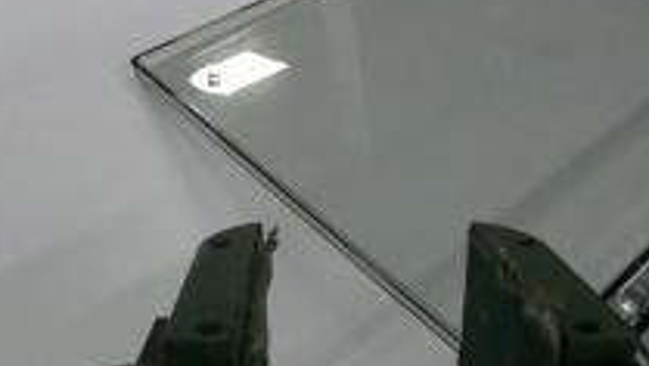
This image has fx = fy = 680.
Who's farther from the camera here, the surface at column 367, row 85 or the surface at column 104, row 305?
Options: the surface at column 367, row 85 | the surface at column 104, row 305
the surface at column 367, row 85
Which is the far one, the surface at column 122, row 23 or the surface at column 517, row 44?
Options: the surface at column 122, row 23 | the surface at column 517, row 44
the surface at column 517, row 44
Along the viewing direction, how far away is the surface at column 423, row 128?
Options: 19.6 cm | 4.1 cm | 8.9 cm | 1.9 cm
19.6 cm
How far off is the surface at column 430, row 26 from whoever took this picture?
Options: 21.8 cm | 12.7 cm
21.8 cm
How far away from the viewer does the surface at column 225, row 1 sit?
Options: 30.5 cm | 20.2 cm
20.2 cm
